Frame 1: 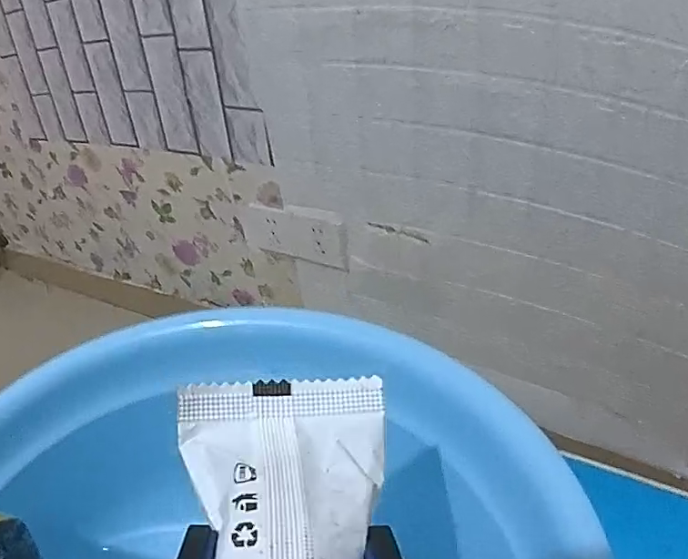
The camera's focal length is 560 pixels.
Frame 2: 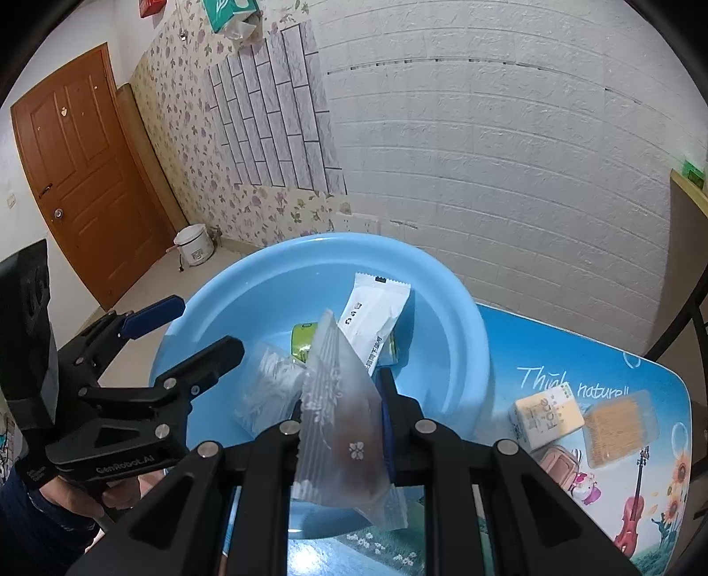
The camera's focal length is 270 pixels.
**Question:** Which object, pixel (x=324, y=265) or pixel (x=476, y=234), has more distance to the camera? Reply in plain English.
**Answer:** Pixel (x=476, y=234) lies farther out.

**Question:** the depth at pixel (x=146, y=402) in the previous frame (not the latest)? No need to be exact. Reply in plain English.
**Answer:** Estimated at 22 cm.

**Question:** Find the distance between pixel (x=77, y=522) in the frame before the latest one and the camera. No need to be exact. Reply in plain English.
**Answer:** The depth is 21 cm.

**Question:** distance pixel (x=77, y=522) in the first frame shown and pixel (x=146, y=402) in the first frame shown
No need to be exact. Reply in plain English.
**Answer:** About 7 cm apart.

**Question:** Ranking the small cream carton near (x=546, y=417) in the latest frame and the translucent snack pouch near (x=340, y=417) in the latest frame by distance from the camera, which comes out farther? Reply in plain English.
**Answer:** The small cream carton.

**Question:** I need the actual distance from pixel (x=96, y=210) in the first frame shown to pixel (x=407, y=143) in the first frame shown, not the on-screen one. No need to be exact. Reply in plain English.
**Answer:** Estimated: 76 cm.

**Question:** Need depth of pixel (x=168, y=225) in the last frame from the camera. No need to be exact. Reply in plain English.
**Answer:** I'd estimate 175 cm.

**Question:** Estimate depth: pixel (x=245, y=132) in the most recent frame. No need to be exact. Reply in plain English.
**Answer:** About 84 cm from the camera.

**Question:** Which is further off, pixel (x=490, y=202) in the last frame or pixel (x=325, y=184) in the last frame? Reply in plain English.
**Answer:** Pixel (x=325, y=184) in the last frame lies farther out.

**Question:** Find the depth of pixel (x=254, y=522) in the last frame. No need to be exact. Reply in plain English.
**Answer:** Around 4 cm.

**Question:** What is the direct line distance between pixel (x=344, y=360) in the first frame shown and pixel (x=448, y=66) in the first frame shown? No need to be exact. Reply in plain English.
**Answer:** My estimate is 49 cm.

